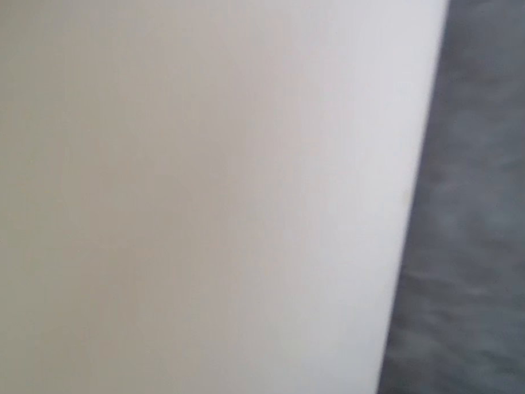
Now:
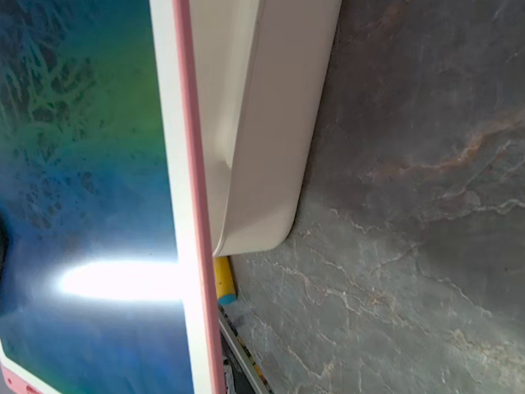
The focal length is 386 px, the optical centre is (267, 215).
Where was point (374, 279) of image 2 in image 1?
out of view
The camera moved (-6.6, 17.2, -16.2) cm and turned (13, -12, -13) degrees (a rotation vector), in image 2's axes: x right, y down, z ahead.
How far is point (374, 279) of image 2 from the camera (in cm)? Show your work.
Match in image 1: out of view, so can't triangulate
Depth ≈ 27.5 cm
